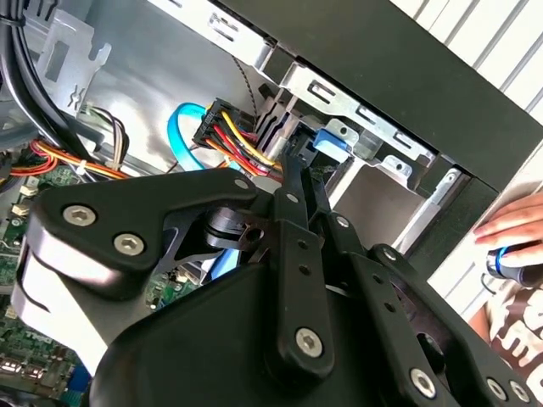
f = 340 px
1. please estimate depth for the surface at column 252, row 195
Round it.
4 in
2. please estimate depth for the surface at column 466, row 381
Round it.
3 in
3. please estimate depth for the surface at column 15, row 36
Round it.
6 in
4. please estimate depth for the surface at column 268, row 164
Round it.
7 in
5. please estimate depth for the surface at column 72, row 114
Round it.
9 in
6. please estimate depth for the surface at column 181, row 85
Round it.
11 in
